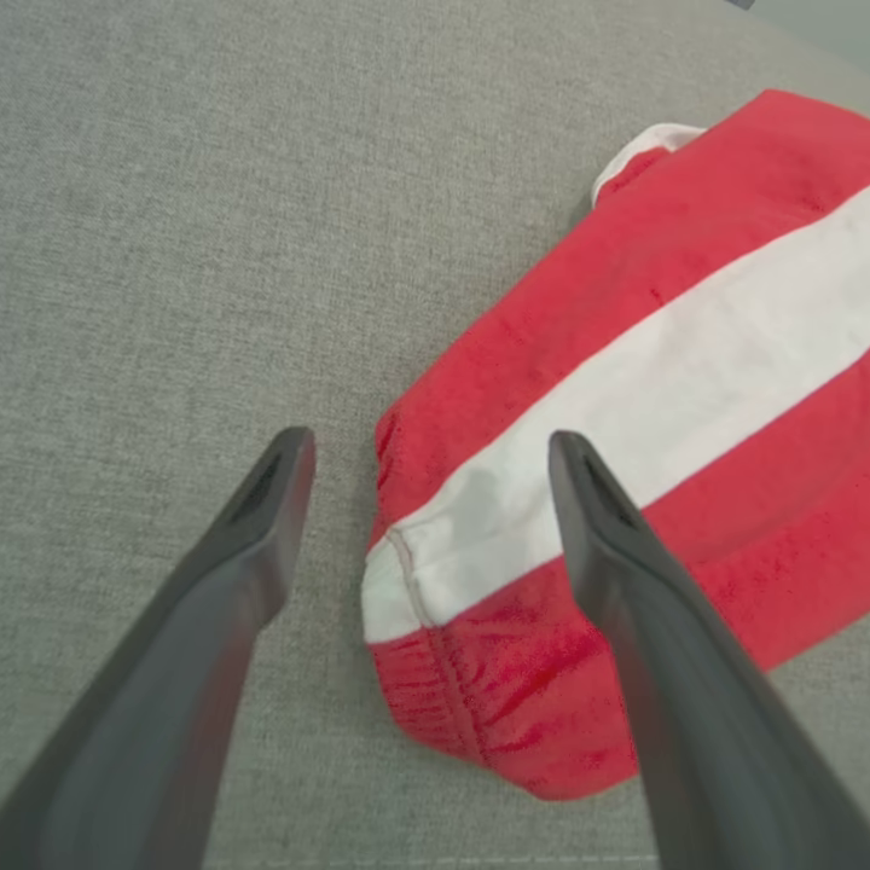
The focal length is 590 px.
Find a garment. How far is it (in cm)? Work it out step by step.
Location: (818, 336)
Endpoints: (554, 249), (861, 614)
Size in pixels = √((861 - 554)² + (614 - 249)²) = 477 px
Real size ≈ 12.5 cm
Depth = focal length · real size / size in pixels = 590 · 12.5 / 477 = 15.5 cm
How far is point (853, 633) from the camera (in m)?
0.178
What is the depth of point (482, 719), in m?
0.118
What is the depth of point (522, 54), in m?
0.239
